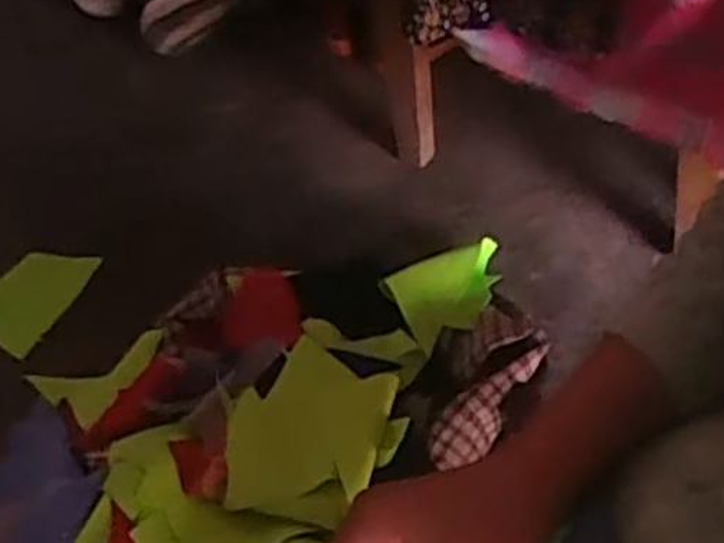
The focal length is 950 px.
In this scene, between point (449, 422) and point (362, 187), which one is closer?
point (449, 422)

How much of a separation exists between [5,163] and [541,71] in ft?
3.62

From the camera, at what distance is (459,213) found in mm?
1164

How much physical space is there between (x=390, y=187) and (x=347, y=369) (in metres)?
0.35

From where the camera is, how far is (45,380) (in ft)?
3.52

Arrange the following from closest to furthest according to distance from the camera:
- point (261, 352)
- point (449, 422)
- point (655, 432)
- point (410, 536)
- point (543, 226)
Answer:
1. point (410, 536)
2. point (655, 432)
3. point (449, 422)
4. point (261, 352)
5. point (543, 226)

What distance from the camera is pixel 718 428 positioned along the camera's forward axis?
41.7 cm

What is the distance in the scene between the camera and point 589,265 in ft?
3.48

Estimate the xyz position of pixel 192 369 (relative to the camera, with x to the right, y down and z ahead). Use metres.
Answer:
(-0.165, 0.096, 0.944)

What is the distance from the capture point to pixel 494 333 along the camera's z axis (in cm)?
89.8

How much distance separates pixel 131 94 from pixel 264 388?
2.686ft

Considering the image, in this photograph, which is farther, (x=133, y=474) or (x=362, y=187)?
(x=362, y=187)

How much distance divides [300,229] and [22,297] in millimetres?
349

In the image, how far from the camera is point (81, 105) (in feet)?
5.17

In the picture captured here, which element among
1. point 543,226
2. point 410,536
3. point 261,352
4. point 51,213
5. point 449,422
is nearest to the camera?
point 410,536

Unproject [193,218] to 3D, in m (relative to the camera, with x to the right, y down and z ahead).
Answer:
(-0.218, -0.069, 1.266)

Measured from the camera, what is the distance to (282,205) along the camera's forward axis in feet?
4.09

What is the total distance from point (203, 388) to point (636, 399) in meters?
0.59

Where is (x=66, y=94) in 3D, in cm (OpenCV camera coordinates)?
(-45.8, -27.6, 153.9)

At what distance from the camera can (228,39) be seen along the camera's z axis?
4.866 ft

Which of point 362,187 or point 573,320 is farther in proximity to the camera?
point 362,187

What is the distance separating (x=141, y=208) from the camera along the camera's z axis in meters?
1.27

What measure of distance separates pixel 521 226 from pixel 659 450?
699 mm
